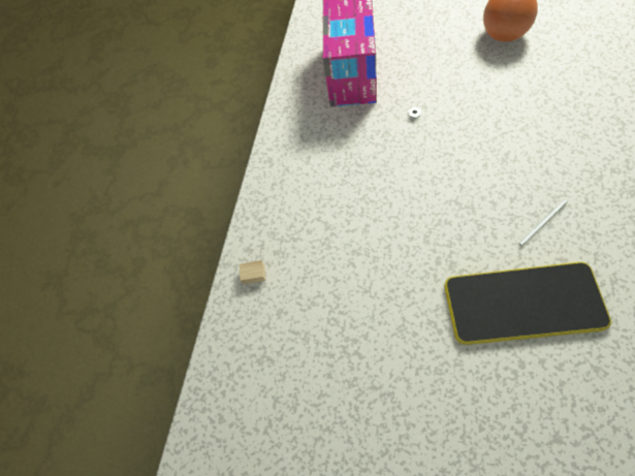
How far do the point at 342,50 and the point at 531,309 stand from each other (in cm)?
35.5

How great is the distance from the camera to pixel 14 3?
77.53 inches

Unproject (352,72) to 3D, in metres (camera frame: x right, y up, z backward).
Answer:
(0.043, 0.202, -0.542)

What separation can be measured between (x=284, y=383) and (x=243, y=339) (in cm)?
6.5

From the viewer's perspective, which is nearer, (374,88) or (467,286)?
(467,286)

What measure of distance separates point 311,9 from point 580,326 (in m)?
0.57

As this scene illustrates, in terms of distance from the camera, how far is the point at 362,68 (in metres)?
0.54

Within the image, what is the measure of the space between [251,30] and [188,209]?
0.78 m

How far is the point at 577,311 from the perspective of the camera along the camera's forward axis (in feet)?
1.41

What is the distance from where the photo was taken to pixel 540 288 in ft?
1.46

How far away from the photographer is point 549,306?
436 mm

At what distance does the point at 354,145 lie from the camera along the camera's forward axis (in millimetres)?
563

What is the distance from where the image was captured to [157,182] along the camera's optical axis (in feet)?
4.68

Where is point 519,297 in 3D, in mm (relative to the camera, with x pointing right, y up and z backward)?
(203, -60, -443)

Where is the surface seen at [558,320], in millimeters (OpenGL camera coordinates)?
(233, -80, -429)

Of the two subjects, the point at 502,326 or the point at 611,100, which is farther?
the point at 611,100

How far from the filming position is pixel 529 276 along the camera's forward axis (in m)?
0.45

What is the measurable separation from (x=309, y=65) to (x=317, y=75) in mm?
25

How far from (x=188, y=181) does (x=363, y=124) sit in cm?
96.0

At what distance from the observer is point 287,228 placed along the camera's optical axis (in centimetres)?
52.3

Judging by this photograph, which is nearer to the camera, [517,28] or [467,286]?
[467,286]
